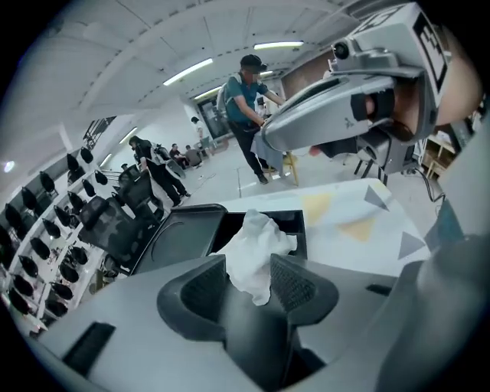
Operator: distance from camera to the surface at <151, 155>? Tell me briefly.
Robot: Maybe 154 centimeters.
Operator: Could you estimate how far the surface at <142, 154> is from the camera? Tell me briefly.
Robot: It's 140 centimeters away.
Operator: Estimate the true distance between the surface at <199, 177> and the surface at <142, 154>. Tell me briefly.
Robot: Roughly 167 centimeters.
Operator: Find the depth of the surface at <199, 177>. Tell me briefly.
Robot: The depth is 302 centimeters.
